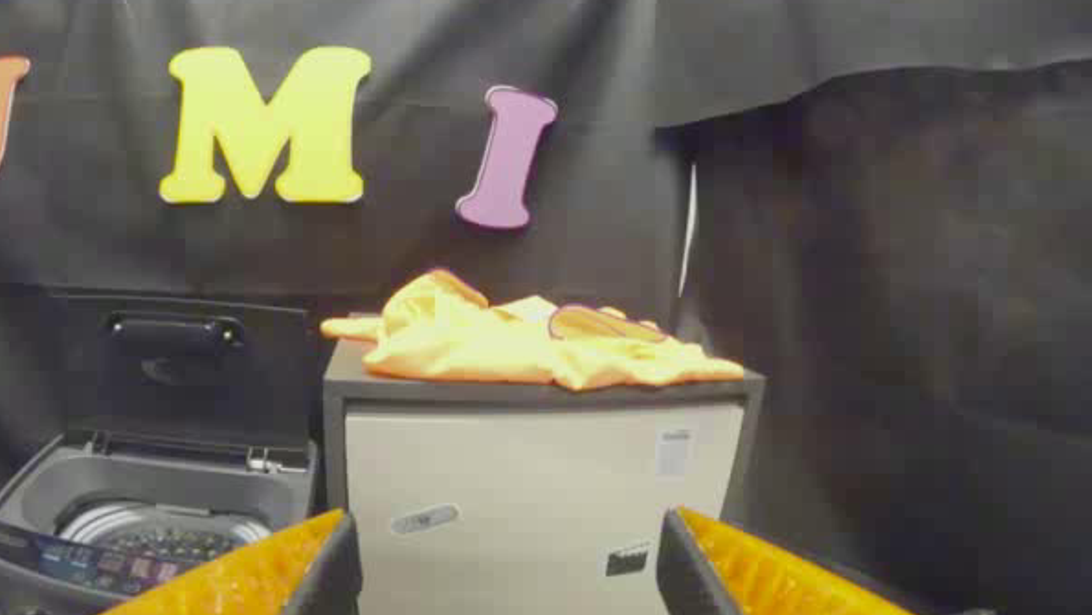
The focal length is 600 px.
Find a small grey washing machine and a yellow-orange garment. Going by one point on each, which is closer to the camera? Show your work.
Small grey washing machine: pixel (178, 472), depth ≈ 65.5 cm
Yellow-orange garment: pixel (446, 335), depth ≈ 46.3 cm
Compare the depths: 46.3 < 65.5
Closer to the camera: yellow-orange garment
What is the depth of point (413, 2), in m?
0.951
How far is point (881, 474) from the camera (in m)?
0.697
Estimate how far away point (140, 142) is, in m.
0.860
